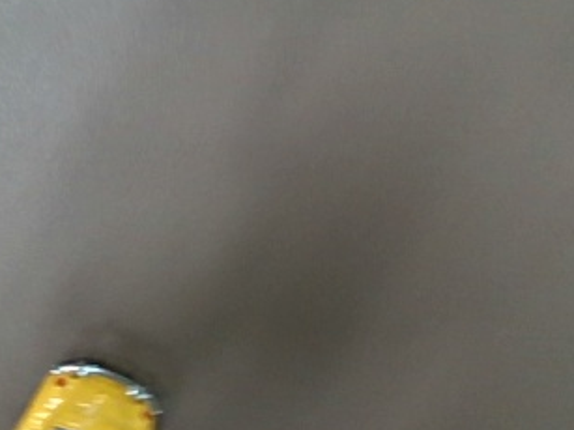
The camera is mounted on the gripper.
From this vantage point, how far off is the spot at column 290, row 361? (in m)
about 0.274 metres

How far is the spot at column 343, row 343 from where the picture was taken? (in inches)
about 10.9 inches

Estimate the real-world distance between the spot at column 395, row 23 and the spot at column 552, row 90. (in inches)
about 2.5 inches

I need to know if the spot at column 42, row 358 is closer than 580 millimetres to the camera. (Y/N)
Y

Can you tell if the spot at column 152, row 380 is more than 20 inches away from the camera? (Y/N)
N

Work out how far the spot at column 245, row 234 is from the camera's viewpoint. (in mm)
about 262 millimetres

